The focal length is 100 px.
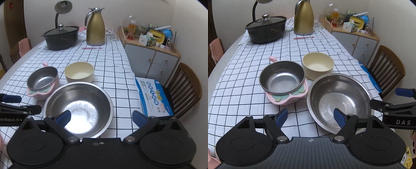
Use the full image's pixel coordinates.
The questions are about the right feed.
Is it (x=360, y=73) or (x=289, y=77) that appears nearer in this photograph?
(x=289, y=77)

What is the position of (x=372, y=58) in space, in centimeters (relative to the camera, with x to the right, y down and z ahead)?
(72.9, -33.0, 93.9)

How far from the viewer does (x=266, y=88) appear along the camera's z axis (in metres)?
0.247

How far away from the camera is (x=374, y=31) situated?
78.8cm

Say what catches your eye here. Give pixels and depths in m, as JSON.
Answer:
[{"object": "cream round bowl", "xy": [318, 65], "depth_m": 0.372}, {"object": "stub handle", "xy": [272, 58], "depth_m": 0.283}, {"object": "large shallow stainless-steel bowl", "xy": [339, 104], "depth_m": 0.280}, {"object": "white black-checked tablecloth", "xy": [240, 91], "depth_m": 0.275}]

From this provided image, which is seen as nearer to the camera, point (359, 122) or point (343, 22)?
point (359, 122)

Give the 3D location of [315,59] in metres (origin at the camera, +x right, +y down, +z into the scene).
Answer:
(0.016, -0.103, 0.361)

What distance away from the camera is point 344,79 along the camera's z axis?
0.939 ft

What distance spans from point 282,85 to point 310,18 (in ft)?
1.674

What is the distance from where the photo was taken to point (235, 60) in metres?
0.372

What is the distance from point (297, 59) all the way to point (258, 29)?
0.961 feet

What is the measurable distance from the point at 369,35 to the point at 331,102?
97.7 cm

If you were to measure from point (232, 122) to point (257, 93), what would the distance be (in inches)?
5.14

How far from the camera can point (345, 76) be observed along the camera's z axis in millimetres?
285

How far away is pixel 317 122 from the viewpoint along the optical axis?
7.57 inches

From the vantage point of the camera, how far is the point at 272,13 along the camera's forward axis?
70.6cm

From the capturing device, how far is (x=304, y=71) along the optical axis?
0.253 m

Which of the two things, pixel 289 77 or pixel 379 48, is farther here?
pixel 379 48
